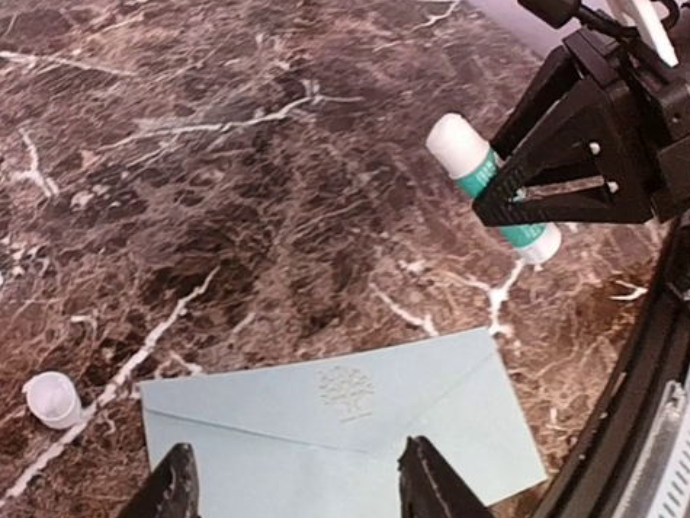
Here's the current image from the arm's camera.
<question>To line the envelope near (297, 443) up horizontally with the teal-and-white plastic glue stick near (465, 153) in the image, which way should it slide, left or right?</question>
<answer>Right</answer>
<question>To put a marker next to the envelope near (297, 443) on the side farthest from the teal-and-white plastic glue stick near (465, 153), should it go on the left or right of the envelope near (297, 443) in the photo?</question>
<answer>Left</answer>
